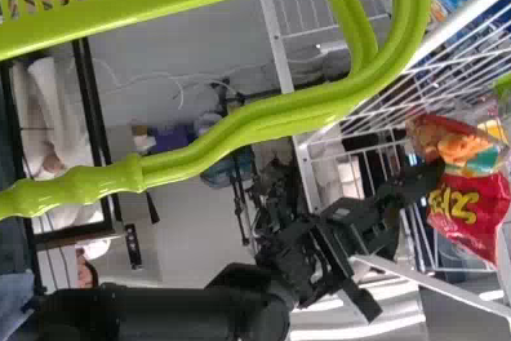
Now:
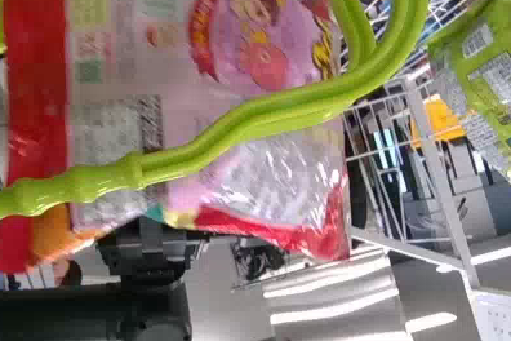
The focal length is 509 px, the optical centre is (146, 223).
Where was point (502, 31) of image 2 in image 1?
out of view
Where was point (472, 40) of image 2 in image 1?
out of view
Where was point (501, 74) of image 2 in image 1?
out of view
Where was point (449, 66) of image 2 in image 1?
out of view
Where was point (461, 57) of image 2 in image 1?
out of view
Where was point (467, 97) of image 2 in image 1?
out of view
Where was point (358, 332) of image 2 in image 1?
out of view
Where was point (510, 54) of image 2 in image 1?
out of view
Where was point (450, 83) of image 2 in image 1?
out of view
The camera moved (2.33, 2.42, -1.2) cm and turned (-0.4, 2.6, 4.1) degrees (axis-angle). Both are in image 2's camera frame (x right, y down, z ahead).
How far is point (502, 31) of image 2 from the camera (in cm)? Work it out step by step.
Match in image 1: out of view, so can't triangulate
Depth ≈ 47.6 cm
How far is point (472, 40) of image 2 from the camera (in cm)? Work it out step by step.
Match in image 1: out of view, so can't triangulate
Depth ≈ 50.8 cm
